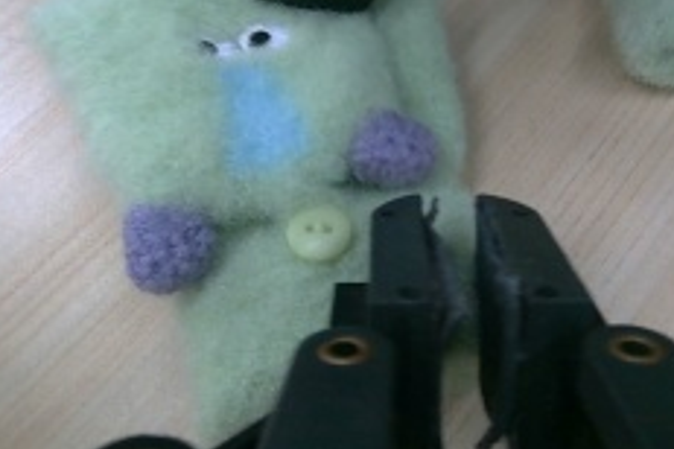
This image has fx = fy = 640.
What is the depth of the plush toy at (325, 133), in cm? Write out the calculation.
True size ≈ 6.5 cm
Endpoints: (123, 210), (453, 85)
Size in pixels = √((453 − 123)² + (210 − 85)²) = 353 px
Distance = focal length × true size / size in pixels = 640 × 6.5 / 353 = 11.8 cm
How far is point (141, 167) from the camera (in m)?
0.113
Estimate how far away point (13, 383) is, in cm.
12.4
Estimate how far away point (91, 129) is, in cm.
11.9
